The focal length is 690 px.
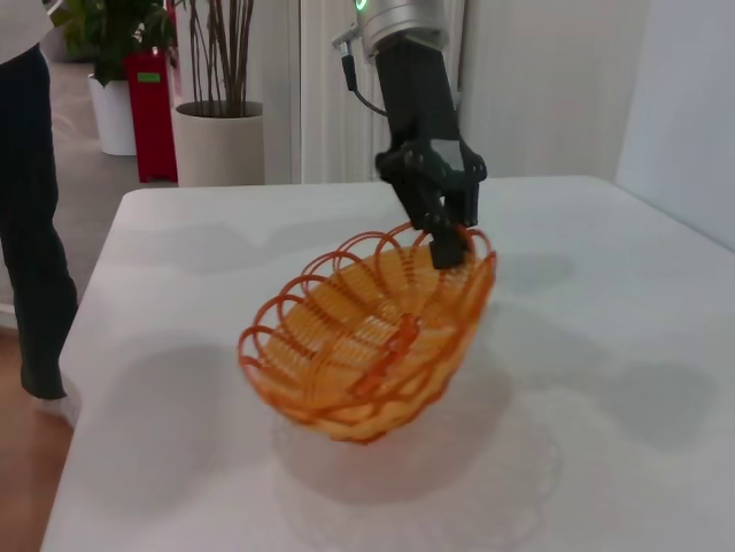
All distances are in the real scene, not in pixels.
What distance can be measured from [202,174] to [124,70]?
102.6 cm

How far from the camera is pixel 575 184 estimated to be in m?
0.889

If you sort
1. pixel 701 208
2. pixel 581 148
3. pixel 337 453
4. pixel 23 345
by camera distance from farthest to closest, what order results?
pixel 23 345 > pixel 581 148 > pixel 701 208 > pixel 337 453

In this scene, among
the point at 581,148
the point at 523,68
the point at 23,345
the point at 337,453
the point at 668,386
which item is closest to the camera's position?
the point at 337,453

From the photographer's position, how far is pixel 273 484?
36.6 centimetres

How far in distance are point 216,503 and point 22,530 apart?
3.750 feet

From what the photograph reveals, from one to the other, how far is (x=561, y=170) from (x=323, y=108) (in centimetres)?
77.8

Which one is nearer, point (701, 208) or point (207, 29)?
point (701, 208)

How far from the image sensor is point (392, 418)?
36.1 cm

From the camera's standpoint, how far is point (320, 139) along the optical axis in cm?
174.7

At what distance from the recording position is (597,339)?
1.696 ft

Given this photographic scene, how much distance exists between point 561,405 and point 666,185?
451 mm

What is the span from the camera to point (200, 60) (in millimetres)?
2553

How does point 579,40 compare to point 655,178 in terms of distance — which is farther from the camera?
point 579,40

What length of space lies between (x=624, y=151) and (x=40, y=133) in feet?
3.515

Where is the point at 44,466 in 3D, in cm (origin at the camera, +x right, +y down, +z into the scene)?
(-67.9, 38.8, 144.3)

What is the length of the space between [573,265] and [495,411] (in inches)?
10.25

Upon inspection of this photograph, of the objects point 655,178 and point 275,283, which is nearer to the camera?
point 275,283

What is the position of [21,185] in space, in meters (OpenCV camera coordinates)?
(-0.684, -0.177, 1.359)

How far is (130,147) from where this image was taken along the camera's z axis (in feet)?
11.127

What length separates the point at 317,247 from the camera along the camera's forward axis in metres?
0.673

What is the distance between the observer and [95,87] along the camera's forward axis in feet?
10.703

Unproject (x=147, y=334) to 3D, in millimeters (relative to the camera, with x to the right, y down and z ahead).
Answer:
(-166, 41, 510)
